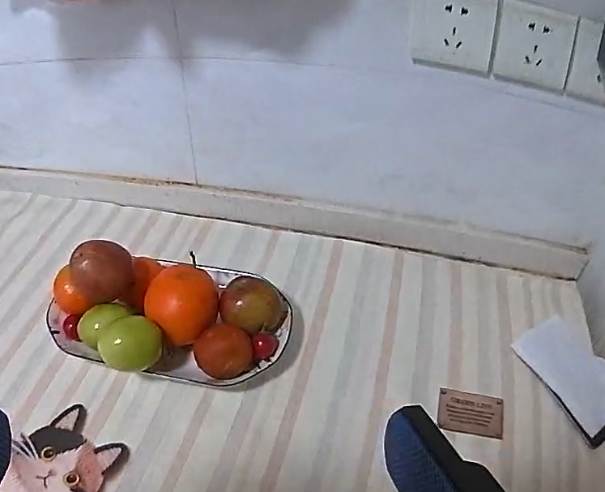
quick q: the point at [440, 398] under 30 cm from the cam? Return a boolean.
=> False
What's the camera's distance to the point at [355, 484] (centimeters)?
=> Approx. 42.4 cm
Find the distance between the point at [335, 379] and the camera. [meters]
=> Approx. 0.510 m
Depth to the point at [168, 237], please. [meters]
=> Approx. 0.668 m
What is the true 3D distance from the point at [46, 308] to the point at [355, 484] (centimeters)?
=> Approx. 41.7 cm
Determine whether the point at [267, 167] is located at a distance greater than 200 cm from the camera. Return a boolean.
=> False
